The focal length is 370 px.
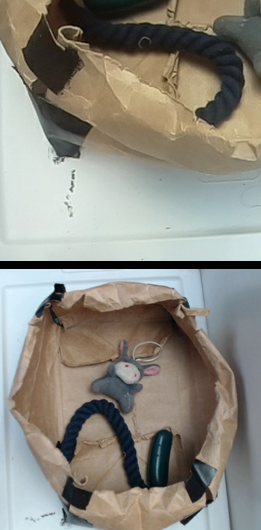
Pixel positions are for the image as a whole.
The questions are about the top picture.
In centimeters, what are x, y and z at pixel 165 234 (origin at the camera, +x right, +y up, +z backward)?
(2.5, -7.7, -27.0)

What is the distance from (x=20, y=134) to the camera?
307 mm

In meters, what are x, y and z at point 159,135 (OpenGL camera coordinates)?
(0.012, -0.002, -0.167)

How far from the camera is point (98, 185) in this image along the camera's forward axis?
287 mm

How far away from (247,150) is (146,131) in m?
0.046

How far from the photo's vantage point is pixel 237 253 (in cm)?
25.8

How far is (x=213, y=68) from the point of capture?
284 mm

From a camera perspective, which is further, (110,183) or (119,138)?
(110,183)

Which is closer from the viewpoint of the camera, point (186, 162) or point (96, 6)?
point (186, 162)

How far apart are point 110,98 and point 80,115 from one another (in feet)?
0.077

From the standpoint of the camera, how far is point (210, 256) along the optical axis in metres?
0.261

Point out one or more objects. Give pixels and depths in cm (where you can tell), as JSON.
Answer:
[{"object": "white board", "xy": [246, 211], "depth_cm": 26.3}, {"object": "blue rope", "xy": [173, 48]}]

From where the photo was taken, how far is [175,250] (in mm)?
266

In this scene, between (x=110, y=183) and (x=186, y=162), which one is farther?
(x=110, y=183)

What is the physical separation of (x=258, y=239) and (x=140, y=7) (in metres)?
0.201

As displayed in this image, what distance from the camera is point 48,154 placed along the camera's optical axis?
0.982 ft

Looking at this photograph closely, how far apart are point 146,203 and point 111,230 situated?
1.31 inches

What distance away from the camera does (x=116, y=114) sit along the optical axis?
0.571 ft
